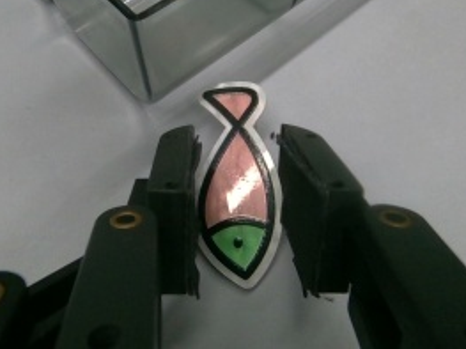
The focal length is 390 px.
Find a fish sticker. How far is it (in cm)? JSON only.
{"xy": [241, 190], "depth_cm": 9.1}
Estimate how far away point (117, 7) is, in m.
0.085
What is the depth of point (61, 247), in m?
0.106
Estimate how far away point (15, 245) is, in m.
0.106
